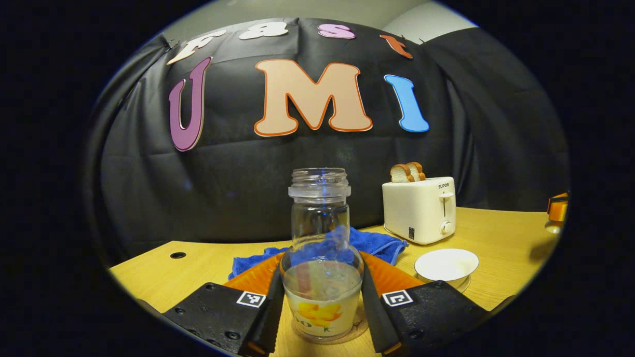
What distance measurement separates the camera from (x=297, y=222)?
9.4cm

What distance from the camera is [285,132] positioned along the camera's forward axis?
417mm

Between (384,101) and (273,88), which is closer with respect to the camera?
(273,88)

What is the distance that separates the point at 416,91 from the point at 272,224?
0.79 m

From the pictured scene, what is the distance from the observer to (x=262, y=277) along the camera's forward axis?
3.42 inches

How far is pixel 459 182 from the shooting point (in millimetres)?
522

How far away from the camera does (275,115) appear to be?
1.342 feet

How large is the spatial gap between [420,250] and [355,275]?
287 millimetres

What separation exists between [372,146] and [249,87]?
42.7 centimetres

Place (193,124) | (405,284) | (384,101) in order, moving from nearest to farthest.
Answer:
(405,284) < (193,124) < (384,101)

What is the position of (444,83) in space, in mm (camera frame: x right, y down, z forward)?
(730, -631, 589)

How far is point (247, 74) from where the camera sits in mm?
392

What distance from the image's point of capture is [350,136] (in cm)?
45.8

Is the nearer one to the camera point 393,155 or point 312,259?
point 312,259

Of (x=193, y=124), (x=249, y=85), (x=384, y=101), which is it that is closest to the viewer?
(x=193, y=124)

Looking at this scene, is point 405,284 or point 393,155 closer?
point 405,284

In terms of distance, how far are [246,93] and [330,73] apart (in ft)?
0.88

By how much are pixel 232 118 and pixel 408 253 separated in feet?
1.91

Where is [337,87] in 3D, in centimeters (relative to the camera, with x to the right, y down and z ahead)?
(5.8, -31.6, 43.7)

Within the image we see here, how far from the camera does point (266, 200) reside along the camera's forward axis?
441mm

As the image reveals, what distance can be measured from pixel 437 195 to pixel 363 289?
0.29 metres

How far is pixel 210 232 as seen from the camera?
42.8 centimetres

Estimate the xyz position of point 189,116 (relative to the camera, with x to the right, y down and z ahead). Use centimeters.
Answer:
(-37.3, -20.5, 34.4)
